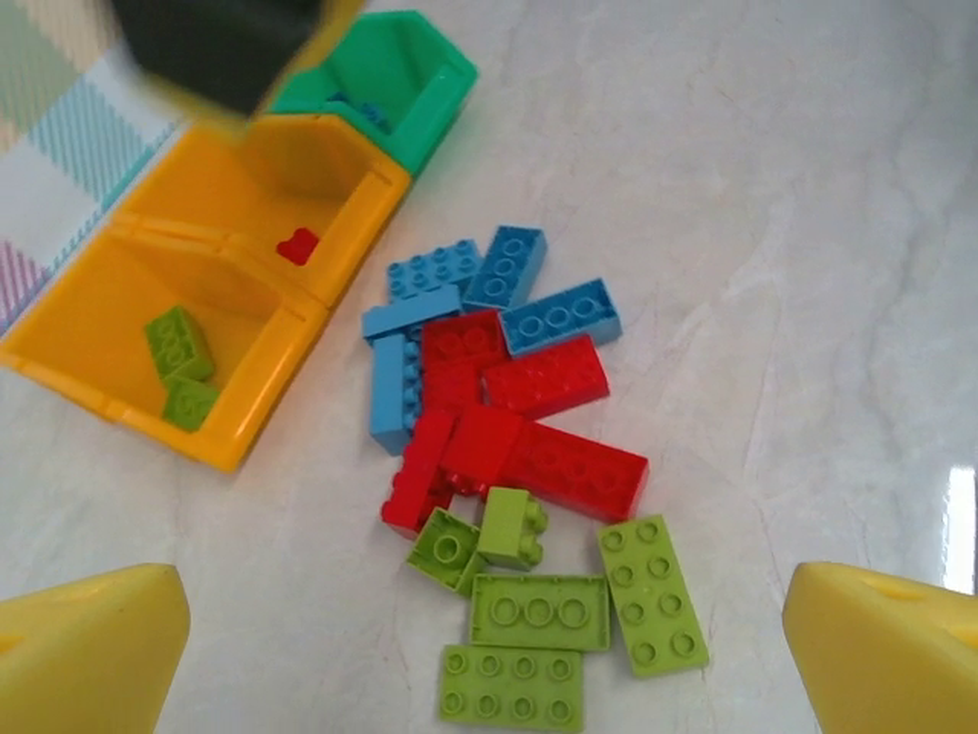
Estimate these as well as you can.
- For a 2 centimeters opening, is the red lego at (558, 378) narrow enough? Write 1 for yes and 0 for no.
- 0
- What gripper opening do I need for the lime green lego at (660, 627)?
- around 3.1 centimeters
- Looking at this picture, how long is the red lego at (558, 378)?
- around 6.3 centimeters
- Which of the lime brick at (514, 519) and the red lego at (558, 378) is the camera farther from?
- the red lego
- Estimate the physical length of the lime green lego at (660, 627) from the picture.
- around 6.2 centimeters
